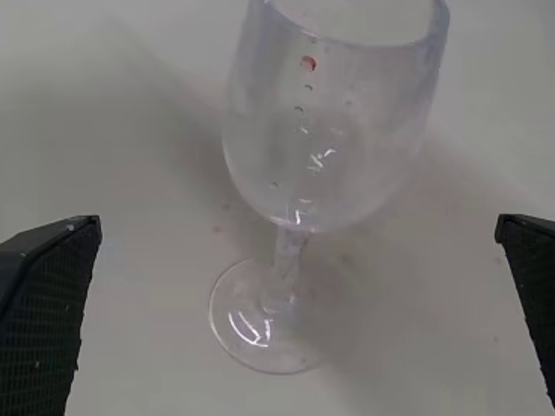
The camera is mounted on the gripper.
What depth would a depth sensor at the camera report for the surface at (181, 186)? Roughly is fine. Answer in a sentence. I'd estimate 35 centimetres.
What depth does the camera see the surface at (222, 371) at? Roughly is fine. Tell me briefly. Approximately 27 centimetres.
Would you say the surface at (389, 315) is behind the surface at (424, 89), depth-wise, from the camera's view? True or false? True.
